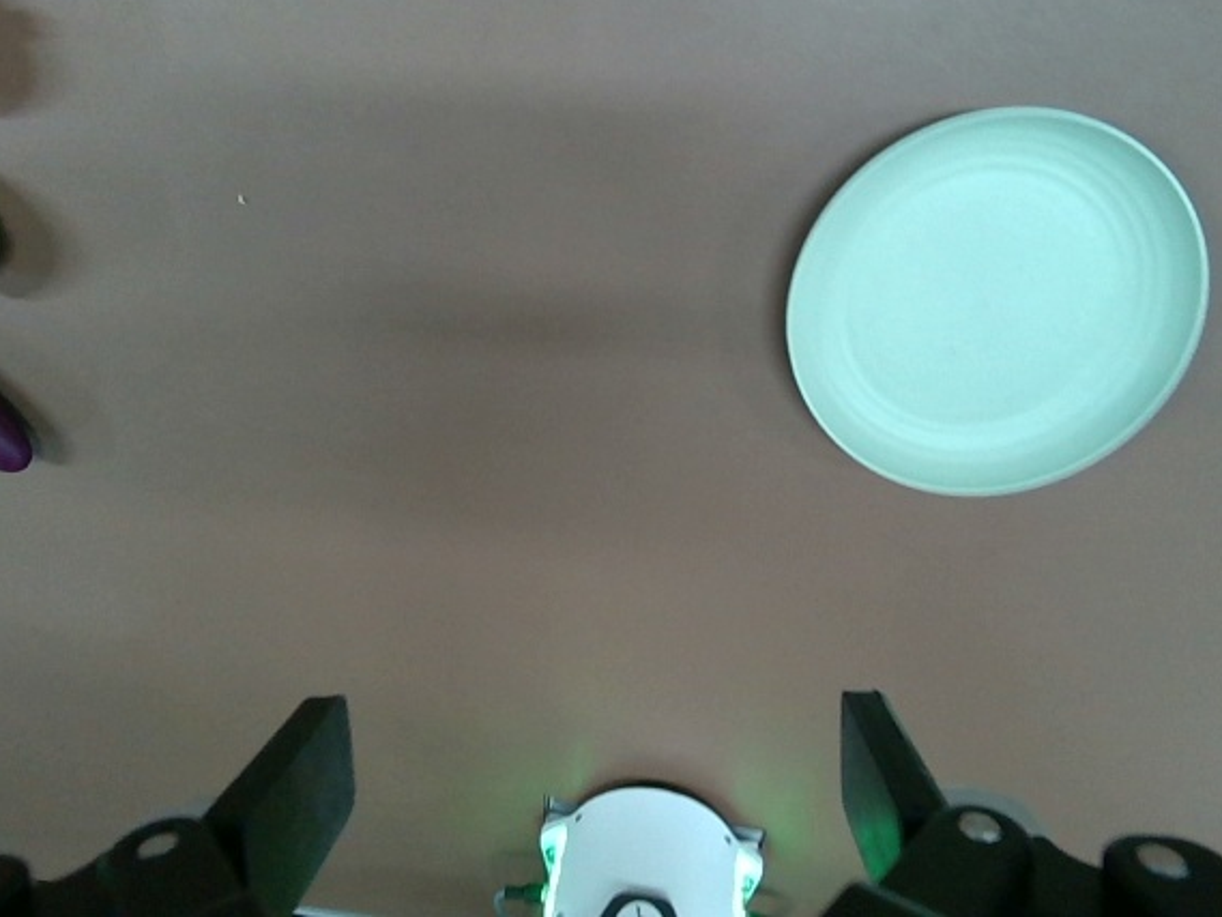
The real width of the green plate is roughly nine inches.
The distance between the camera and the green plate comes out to nineteen inches.
